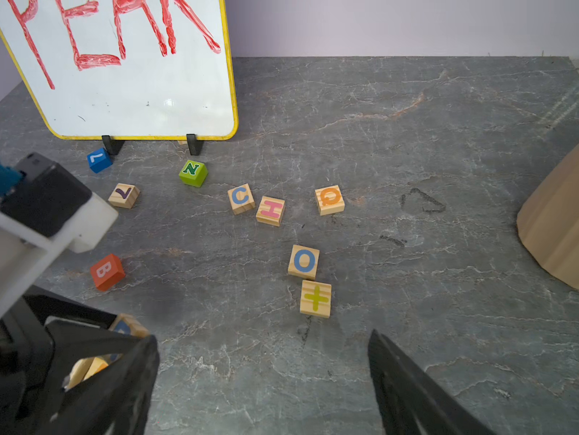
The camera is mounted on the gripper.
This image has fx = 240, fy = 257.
Prompt: To put the block seen at 329,197 where the blue cube seen at 97,159 is, should it go right or left in the photo?
[A] right
[B] left
Response: [B]

Prompt: Would the block seen at 329,197 be too wide for fingers opened to 10mm?
[A] No
[B] Yes
Response: [B]

